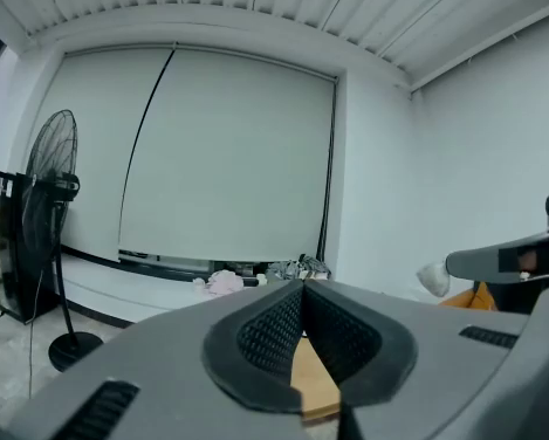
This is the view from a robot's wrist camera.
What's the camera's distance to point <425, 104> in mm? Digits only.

1154

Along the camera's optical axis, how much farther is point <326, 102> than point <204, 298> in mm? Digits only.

187

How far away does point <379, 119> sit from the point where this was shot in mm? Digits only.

1227

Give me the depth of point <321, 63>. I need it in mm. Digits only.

1173

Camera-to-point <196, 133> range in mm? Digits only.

1179

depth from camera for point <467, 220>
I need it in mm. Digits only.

899

